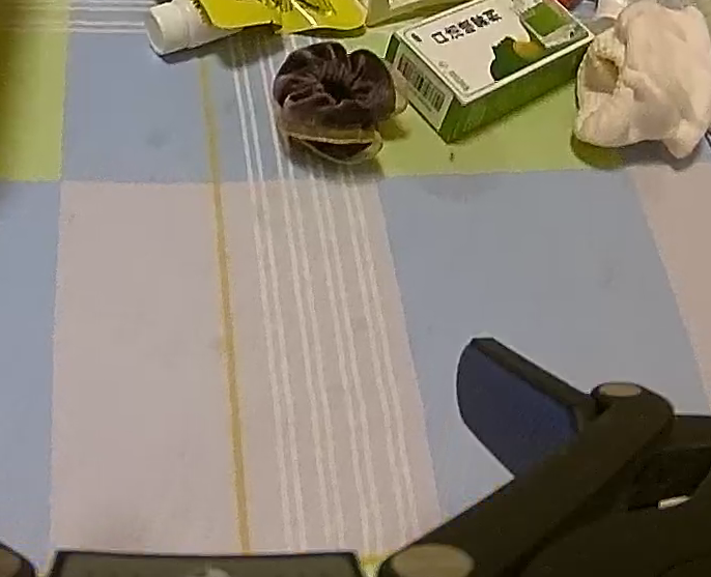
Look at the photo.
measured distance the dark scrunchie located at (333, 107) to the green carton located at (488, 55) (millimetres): 100
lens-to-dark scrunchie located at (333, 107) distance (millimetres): 336
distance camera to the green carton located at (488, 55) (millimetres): 383
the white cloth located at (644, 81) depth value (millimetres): 367
